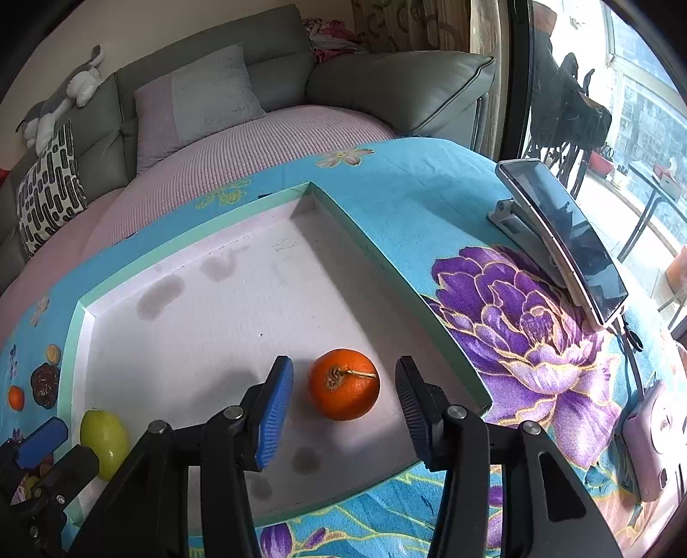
(1) Checking: how far is the stand at <528, 238> from my camera right now in inches? Number only.
Solution: 7.5
(2) Of the point at <380, 174> and the point at <306, 311>, which has the smaller depth?
Solution: point at <306, 311>
(3) distance from camera to the point at <235, 168> in inches? Number only.
Solution: 14.6
(4) Quick check: how far is the point at <380, 174> from the stand at <528, 238> in inches? Number only.
Solution: 7.1
(5) Depth to the point at <244, 107>, please. (Unit: inches) Number only.
Solution: 21.4
(6) Between the point at <204, 377> and the point at <275, 201>, which is at greater depth?
Solution: point at <275, 201>
(7) Where along the depth axis is the point at <494, 394>, counting from the camera in inches? Number only.
Solution: 4.9
(8) From the point at <275, 201>, how far is the point at <244, 107> in inches? Number only.
Solution: 22.3
